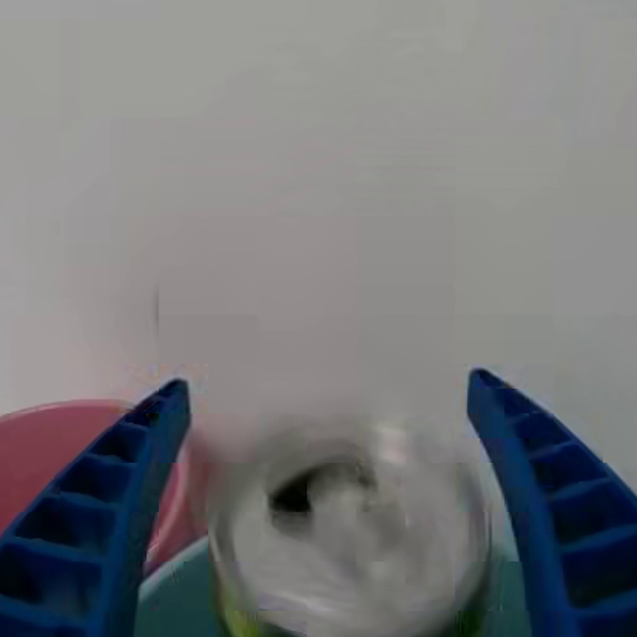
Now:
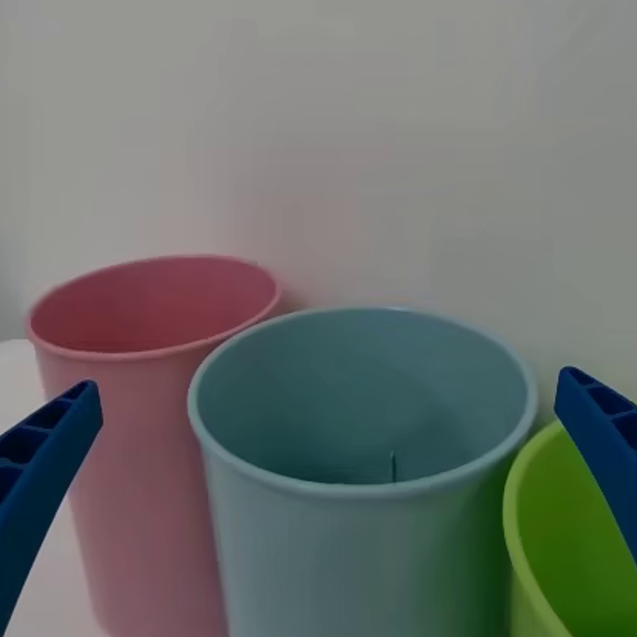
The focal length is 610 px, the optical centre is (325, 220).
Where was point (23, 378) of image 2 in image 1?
out of view
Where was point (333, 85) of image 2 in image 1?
[221, 159]
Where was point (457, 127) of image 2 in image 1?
[426, 225]
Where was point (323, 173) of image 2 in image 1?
[223, 285]
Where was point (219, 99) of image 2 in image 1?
[62, 177]
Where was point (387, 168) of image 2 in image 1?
[320, 283]
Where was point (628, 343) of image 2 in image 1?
out of view
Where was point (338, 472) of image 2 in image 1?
out of view
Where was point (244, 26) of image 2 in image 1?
[77, 72]
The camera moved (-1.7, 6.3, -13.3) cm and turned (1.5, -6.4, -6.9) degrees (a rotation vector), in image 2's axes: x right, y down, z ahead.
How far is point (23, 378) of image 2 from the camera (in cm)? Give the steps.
In image 1: out of view, so can't triangulate
Depth: about 76.1 cm
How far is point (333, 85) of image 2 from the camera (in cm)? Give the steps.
In image 1: (221, 159)
Lens distortion: small
With the camera's turn undone = (221, 159) rotated by (-1.5, 6.4, 6.9) degrees = (297, 168)
Shift in y = 168 - 85 = 83 px
Pixels from centre = 168 - 220 = -52 px
Depth = (focal length * move down - pixels from centre * move ahead) / shift = (610 * 6.3 - (-52) * (-13.3)) / 83 = (3843 - 691.6) / 83 = 3151.4 / 83 = 38.0 cm
